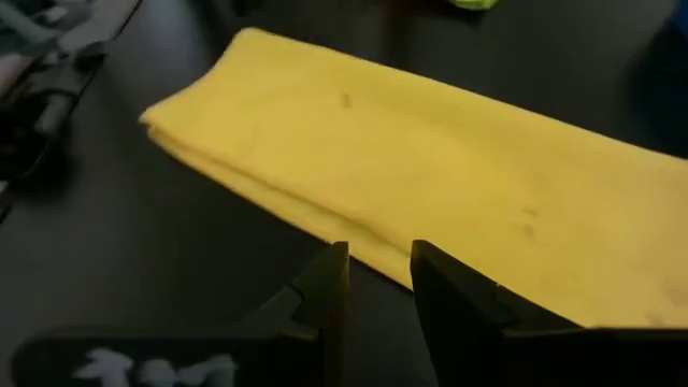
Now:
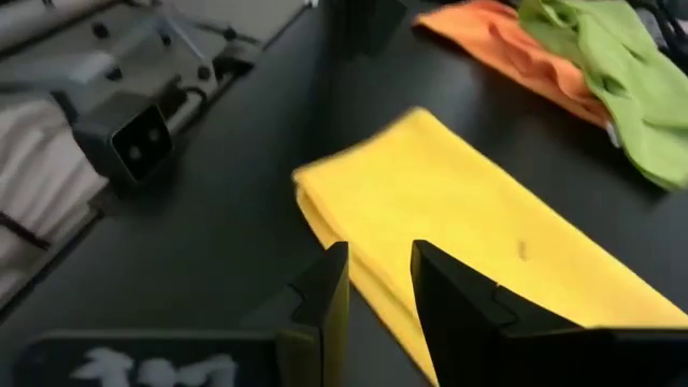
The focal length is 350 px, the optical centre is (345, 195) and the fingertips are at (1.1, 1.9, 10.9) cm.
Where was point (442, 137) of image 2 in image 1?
[283, 46]
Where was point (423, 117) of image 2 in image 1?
[255, 35]
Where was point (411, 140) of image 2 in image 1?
[253, 58]
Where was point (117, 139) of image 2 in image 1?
out of view
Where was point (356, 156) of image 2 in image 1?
[200, 87]
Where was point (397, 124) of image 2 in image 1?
[231, 49]
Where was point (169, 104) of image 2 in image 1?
[30, 109]
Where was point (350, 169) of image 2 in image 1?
[196, 98]
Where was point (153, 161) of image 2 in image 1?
[35, 156]
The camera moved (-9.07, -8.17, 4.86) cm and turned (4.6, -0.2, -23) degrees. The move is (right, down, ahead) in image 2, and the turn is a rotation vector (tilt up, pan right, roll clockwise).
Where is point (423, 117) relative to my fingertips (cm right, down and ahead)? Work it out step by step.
In image 1: (255, 35)
Lens distortion: small
With the camera's turn undone = (255, 35) rotated by (-4.6, 0.2, 23) degrees = (321, 46)
Parallax in x = 321 - 423 = -102 px
Pixels from centre = 321 - 345 = -24 px
Depth = (focal length * move right - pixels from centre * move ahead) / parallax = (350 * (-9.07) - (-24) * 4.86) / (-102) = (-3174.5 - (-116.64)) / (-102) = -3057.86 / (-102) = 30.0 cm
Right of the camera = (x - centre x) * depth / focal length = (423 - 345) * 30.0 / 350 = 6.7 cm
Down from the camera = (y - centre y) * depth / focal length = (117 - 195) * 30.0 / 350 = -6.7 cm
From the fingertips = (right, down, depth) - fingertips = (6.7, -6.7, 30.0) - (1.1, 1.9, 10.9) = (5.6, -8.6, 19.1) cm
Would the fingertips close on that exact spot? no
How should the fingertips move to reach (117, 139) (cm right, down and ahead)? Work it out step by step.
In image 1: out of view, so can't triangulate
Depth by eye ≈ 20.1 cm
Right of the camera ≈ -13.3 cm
Down from the camera ≈ -3.3 cm
From the fingertips = (right, down, depth) - fingertips = (-13.3, -3.3, 20.1) - (1.1, 1.9, 10.9) = (-14.4, -5.2, 9.2) cm
Would the fingertips close on that exact spot? no
